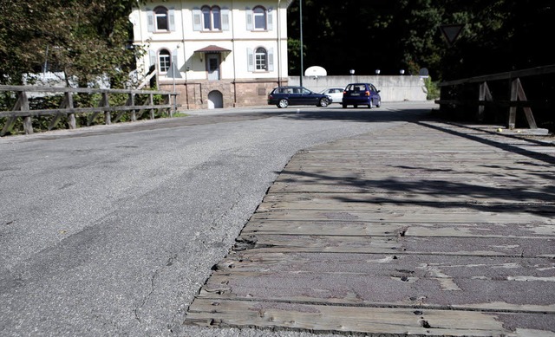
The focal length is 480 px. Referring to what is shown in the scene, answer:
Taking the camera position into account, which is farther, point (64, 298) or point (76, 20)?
point (76, 20)

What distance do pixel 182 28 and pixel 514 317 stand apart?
41.5m

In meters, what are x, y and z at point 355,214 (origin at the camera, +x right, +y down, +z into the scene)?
(0.61, 0.36, 3.77)

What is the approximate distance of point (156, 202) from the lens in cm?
434

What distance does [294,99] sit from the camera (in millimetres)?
34156

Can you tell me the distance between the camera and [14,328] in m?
2.14

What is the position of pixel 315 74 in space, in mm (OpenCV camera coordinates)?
(3527, -8838, 45344)

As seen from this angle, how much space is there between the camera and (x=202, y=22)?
41.0m

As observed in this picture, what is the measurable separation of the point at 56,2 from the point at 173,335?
16.4 metres

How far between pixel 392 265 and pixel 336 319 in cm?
71

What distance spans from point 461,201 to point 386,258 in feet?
5.20

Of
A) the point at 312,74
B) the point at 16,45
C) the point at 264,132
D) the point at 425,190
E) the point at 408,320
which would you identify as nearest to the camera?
the point at 408,320

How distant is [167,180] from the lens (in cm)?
531

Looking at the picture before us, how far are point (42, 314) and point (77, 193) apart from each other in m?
2.65

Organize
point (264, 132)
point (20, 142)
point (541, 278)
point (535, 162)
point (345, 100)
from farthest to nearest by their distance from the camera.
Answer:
1. point (345, 100)
2. point (264, 132)
3. point (20, 142)
4. point (535, 162)
5. point (541, 278)

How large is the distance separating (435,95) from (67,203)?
150 ft

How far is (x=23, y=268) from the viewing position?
9.32 feet

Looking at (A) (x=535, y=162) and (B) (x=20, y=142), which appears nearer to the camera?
(A) (x=535, y=162)

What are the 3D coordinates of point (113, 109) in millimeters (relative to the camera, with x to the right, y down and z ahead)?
(-5157, -1851, 15219)

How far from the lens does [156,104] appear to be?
20234 mm

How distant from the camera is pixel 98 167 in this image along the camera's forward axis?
6.20 metres

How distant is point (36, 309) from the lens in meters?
2.32

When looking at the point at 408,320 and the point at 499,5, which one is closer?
the point at 408,320
